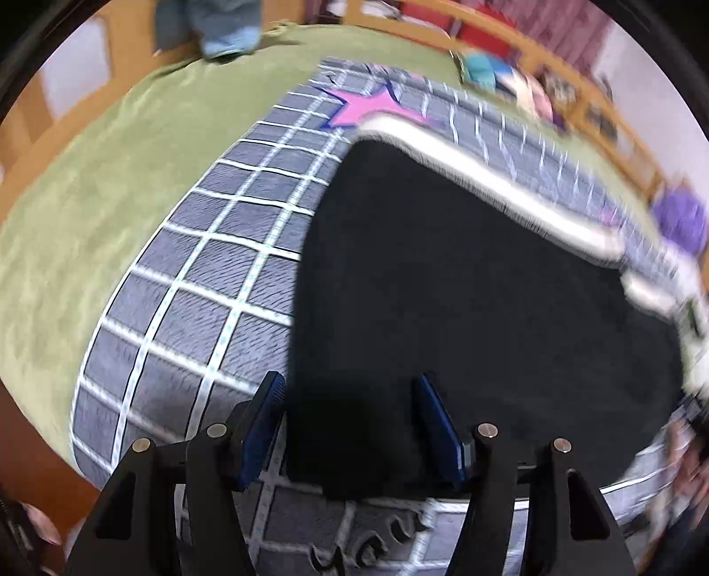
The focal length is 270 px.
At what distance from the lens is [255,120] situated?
0.748ft

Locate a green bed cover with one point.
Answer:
(101,168)

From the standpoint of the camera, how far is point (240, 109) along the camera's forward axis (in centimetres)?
23.9

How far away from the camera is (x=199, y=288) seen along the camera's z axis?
13.7 cm

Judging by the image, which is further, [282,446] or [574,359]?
[574,359]

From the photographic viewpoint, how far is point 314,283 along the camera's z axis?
14.4 cm

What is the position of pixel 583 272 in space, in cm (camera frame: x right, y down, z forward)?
(22.2, -3.5, 18.8)

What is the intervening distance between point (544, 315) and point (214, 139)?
323mm

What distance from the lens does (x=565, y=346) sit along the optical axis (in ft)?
0.497

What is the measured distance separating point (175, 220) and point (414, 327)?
0.565ft

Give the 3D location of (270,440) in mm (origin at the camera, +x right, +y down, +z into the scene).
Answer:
(-30, 50, 93)

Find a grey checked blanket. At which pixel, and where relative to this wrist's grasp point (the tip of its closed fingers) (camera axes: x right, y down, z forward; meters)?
(212, 275), offset (-0.079, -0.054, 0.012)

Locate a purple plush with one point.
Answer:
[680,216]

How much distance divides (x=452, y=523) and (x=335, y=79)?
0.500m

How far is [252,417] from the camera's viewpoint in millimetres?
82

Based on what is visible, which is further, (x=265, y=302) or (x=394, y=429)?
(x=265, y=302)

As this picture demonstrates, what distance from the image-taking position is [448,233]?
0.552ft

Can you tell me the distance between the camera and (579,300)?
0.564 feet

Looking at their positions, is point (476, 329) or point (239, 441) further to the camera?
point (476, 329)

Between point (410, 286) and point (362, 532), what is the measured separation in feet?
0.441
